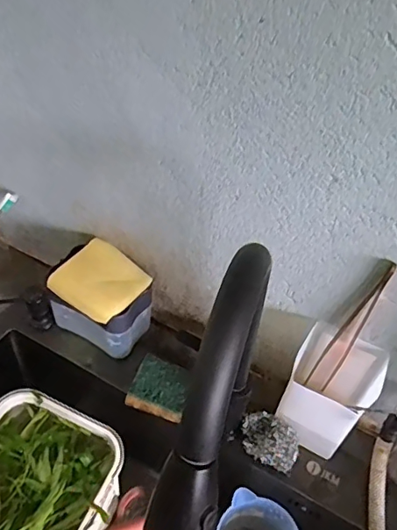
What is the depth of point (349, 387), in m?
0.562
